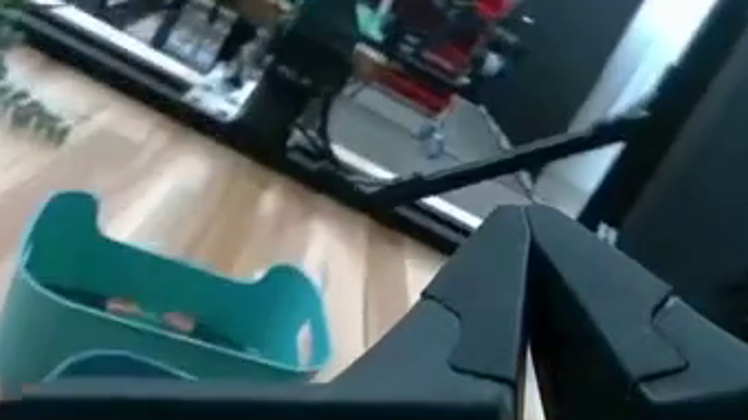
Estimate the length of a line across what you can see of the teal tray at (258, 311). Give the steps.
Actual size ≈ 16.1 cm
Edge pixels: (6, 293), (312, 281)
Size in pixels = √((312 - 6)² + (293 - 281)²) = 306 px
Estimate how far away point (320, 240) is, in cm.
63.2
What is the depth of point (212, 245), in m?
0.525
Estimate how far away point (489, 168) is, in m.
0.756
